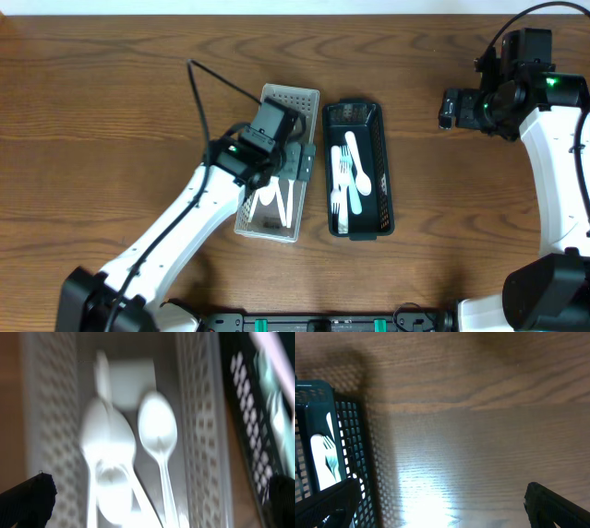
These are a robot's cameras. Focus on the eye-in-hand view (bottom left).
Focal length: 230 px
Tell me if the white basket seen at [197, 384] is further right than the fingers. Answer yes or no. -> yes
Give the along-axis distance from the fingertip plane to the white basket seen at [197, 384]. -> 160 millimeters
